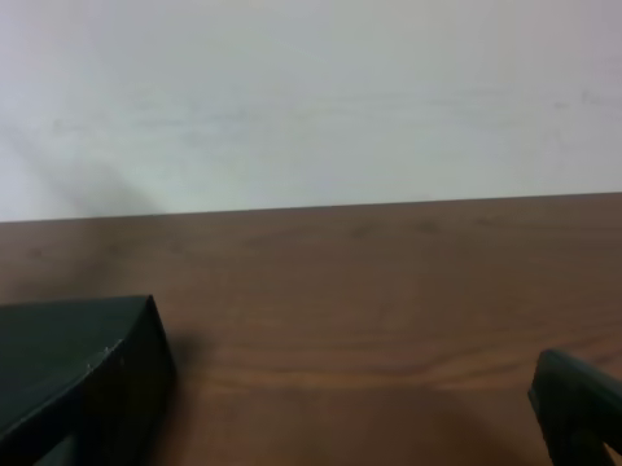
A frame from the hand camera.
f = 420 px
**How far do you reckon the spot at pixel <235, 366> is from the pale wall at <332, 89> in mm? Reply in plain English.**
The distance separating the spot at pixel <235, 366> and the pale wall at <332, 89> is roughly 377 millimeters.

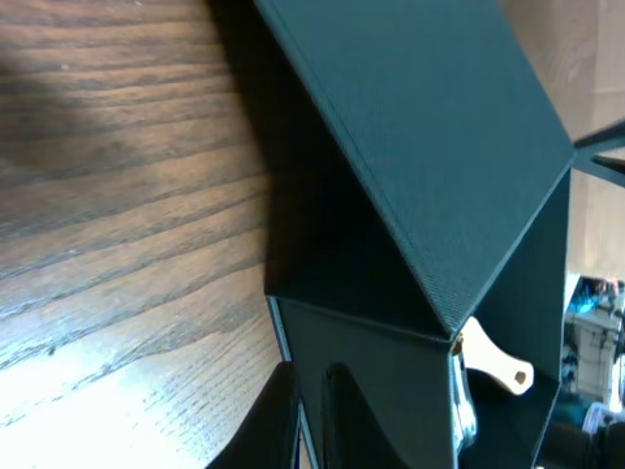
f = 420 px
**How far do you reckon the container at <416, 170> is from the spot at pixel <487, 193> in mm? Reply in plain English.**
The distance separating the container at <416, 170> and the spot at pixel <487, 193> is roughly 43 millimeters.

